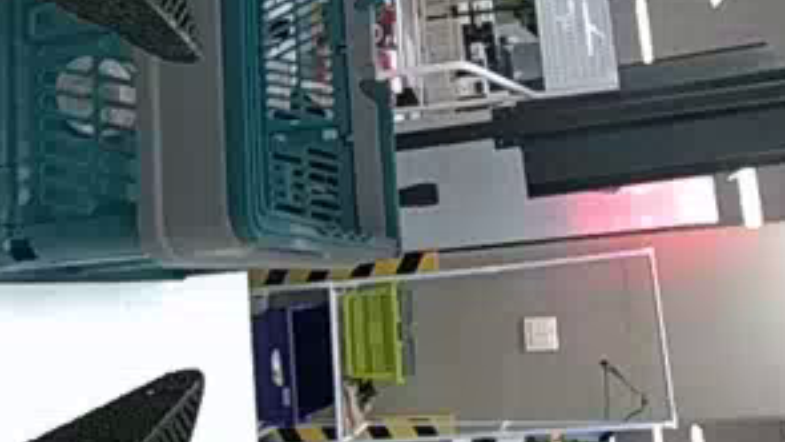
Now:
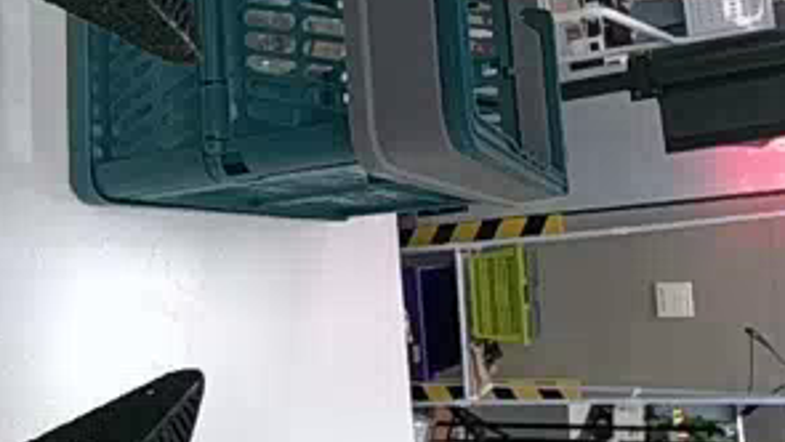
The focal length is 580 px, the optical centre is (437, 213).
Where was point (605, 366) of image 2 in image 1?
[477, 400]
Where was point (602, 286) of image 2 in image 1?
[475, 322]
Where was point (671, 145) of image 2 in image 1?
[533, 190]
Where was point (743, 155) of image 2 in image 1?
[598, 200]
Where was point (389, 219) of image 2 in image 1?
[237, 276]
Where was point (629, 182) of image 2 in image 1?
[499, 222]
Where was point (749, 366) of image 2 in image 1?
[604, 395]
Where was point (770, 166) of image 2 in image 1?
[621, 210]
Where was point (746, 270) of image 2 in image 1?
[603, 305]
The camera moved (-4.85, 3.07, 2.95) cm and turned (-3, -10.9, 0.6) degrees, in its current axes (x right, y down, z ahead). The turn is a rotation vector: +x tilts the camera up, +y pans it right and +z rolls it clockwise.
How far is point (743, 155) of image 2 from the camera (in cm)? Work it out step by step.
Match in image 1: (598, 200)
Lens distortion: small
Without the rotation = (598, 200) rotated by (3, 10.9, -0.6) degrees = (725, 165)
Disparity in x = 725 - 743 = -18 px
Pixels from centre = 725 - 437 = 288 px
Depth = (focal length * move right - pixels from centre * move ahead) / disparity = (580 * (-4.85) - 288 * 2.95) / (-18) = (-2813 - 849.6) / (-18) = -3662.6 / (-18) = 203.5 cm
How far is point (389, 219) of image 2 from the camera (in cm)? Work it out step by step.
Match in image 1: (237, 276)
Lens distortion: small
Without the rotation = (237, 276) rotated by (3, 10.9, -0.6) degrees = (355, 245)
Disparity in x = 355 - 389 = -34 px
Pixels from centre = 355 - 437 = -82 px
Depth = (focal length * move right - pixels from centre * move ahead) / disparity = (580 * (-4.85) - (-82) * 2.95) / (-34) = (-2813 - (-241.9)) / (-34) = -2571.1 / (-34) = 75.6 cm
